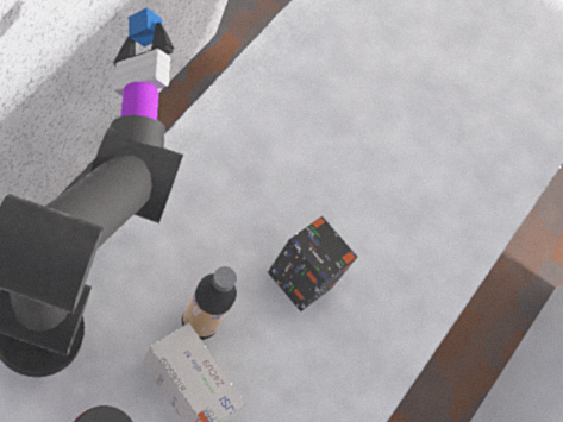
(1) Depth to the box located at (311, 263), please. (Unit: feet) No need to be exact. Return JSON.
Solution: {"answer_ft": 5}
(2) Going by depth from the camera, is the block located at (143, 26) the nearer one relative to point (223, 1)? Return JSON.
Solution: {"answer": true}
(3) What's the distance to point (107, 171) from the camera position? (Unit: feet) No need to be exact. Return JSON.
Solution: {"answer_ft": 4}
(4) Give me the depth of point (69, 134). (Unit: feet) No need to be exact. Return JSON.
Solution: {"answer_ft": 7}
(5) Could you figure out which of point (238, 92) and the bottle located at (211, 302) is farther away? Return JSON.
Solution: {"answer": "point (238, 92)"}
